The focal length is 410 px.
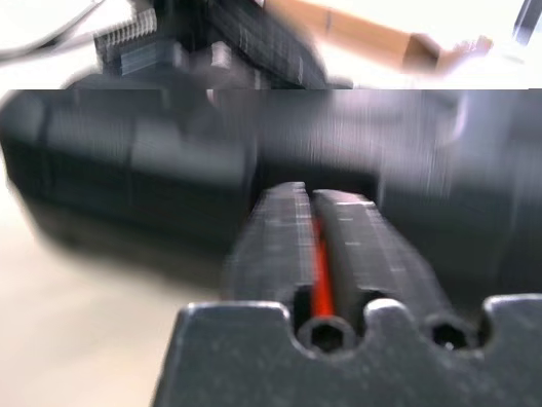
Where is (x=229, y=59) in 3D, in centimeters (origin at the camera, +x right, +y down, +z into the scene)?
(-1.9, -6.6, 18.3)

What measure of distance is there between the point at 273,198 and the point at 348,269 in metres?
0.03

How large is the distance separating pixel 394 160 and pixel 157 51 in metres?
0.12

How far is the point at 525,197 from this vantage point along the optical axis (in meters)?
0.09

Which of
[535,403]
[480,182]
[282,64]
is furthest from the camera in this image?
[282,64]

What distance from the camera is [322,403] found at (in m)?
0.04

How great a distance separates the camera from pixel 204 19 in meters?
0.18

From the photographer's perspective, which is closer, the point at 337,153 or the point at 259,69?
the point at 337,153

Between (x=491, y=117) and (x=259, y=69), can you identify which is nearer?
(x=491, y=117)

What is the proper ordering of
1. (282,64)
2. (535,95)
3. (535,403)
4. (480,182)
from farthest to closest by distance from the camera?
(282,64), (535,95), (480,182), (535,403)

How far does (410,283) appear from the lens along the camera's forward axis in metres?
0.05

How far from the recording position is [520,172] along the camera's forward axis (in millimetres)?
88

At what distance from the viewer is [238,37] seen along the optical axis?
0.17 metres

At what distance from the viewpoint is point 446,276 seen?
90mm

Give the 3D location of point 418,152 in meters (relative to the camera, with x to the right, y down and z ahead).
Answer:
(0.034, -0.012, 0.094)

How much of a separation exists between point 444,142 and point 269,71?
10.0 cm

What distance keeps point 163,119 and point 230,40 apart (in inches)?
3.47

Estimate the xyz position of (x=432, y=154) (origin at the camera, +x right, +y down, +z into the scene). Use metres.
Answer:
(0.038, -0.011, 0.093)

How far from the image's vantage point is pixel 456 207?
0.287ft

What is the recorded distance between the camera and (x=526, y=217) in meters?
0.09

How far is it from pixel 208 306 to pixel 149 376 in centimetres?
9.3
